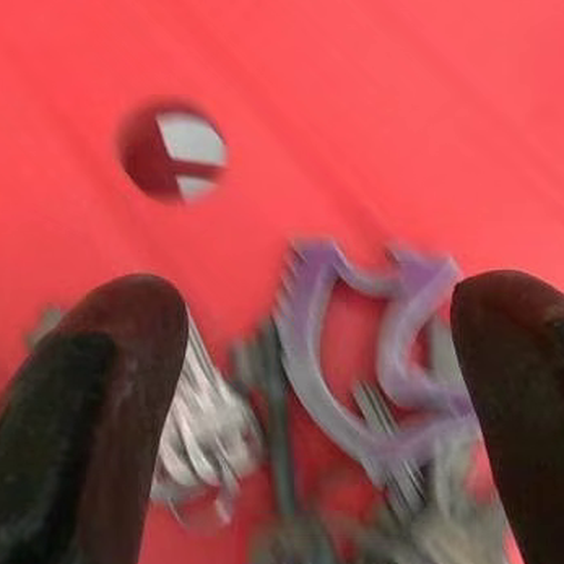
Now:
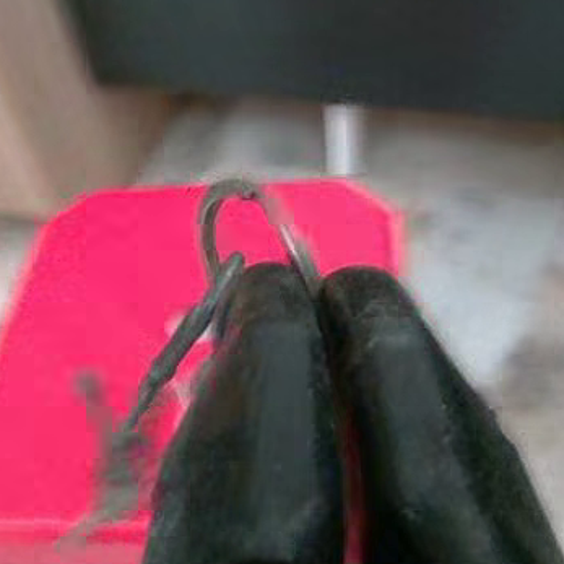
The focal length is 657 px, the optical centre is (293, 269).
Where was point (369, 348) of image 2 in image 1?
on the gripper
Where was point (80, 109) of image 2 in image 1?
out of view
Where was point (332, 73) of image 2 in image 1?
out of view
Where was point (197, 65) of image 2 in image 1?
out of view
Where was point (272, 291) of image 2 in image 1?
on the gripper
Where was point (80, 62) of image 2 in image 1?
out of view
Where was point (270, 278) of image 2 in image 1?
on the gripper
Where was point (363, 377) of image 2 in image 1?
on the gripper
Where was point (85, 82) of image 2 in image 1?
out of view
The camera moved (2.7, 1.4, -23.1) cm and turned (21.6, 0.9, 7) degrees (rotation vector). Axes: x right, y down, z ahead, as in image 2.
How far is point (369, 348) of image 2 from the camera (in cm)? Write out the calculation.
Match in image 1: it moves with the camera, so can't triangulate
Estimated depth ≈ 6.8 cm
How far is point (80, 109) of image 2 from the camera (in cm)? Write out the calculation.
Match in image 1: out of view, so can't triangulate
Estimated depth ≈ 96.9 cm
